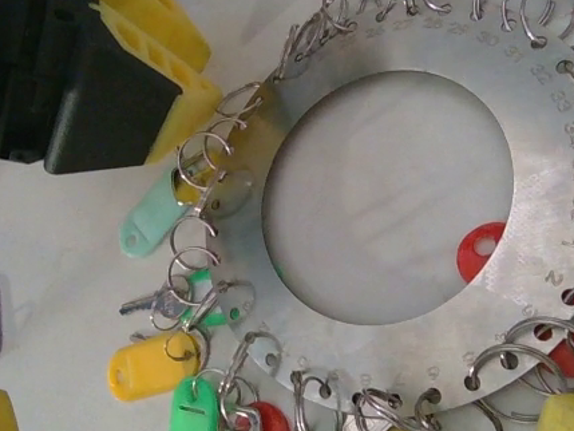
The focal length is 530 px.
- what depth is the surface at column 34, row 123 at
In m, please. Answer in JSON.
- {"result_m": 0.17}
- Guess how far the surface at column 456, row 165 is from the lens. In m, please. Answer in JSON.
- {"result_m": 0.17}
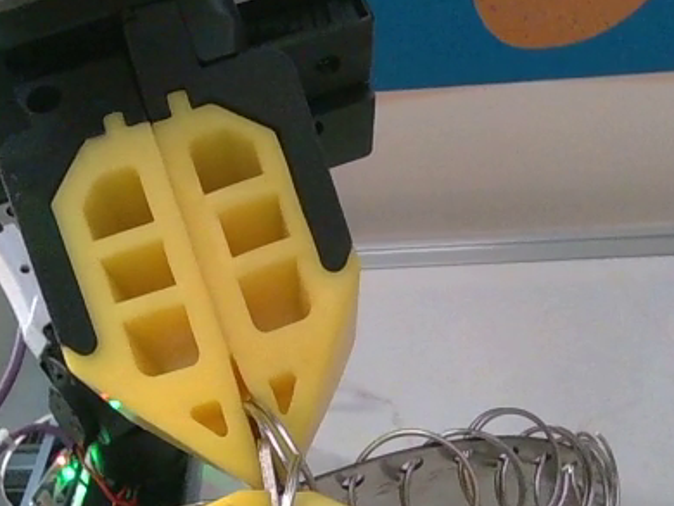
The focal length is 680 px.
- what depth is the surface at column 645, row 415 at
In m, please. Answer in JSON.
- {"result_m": 0.50}
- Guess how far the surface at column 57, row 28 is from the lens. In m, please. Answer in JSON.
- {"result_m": 0.11}
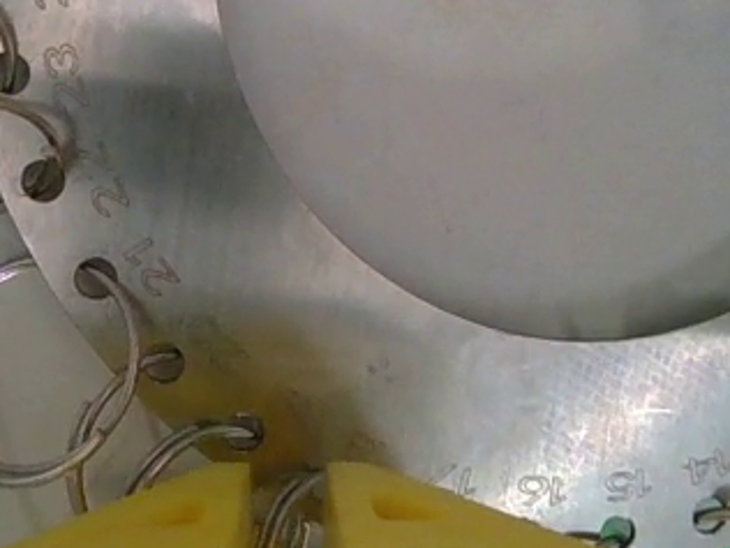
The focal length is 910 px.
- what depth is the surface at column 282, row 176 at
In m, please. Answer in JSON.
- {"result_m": 0.10}
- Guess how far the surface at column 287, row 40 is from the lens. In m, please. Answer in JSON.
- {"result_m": 0.10}
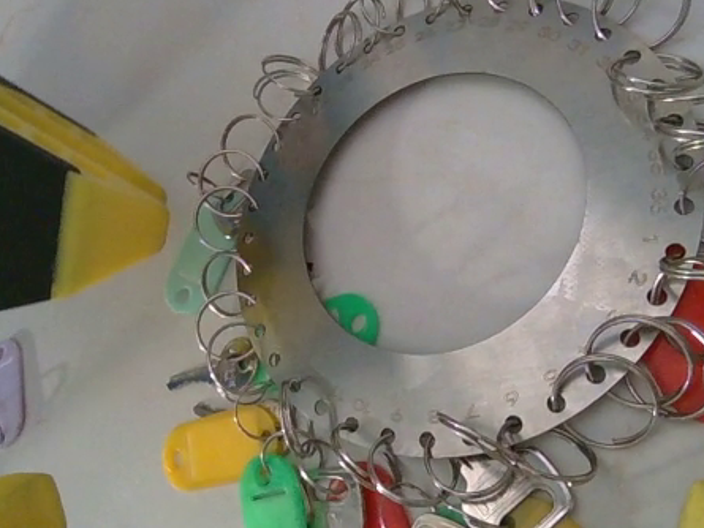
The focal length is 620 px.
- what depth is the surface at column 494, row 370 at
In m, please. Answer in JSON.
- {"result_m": 0.16}
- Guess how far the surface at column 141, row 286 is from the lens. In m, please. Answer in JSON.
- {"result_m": 0.24}
